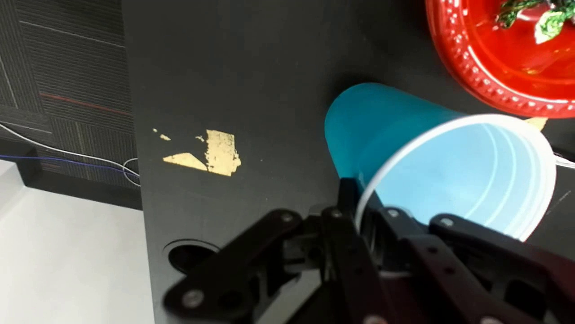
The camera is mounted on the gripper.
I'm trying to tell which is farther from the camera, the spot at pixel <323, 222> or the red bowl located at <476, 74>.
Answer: red bowl located at <476, 74>
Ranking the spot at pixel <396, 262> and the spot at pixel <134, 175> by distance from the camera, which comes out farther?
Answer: spot at pixel <134, 175>
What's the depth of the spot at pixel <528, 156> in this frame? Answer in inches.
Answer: 6.2
